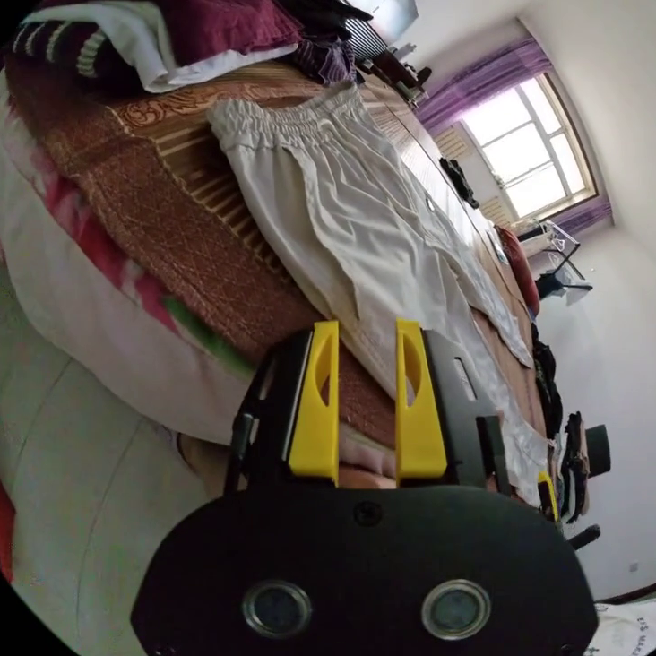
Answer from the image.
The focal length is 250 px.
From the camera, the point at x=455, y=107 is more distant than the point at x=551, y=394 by 209 cm.
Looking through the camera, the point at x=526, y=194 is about 414 cm away.
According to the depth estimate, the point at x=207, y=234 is 20 cm from the camera.
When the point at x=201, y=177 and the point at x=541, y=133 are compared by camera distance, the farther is the point at x=541, y=133.
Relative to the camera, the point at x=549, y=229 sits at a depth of 330 cm.
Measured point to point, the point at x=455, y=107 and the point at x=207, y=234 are 560 cm apart.
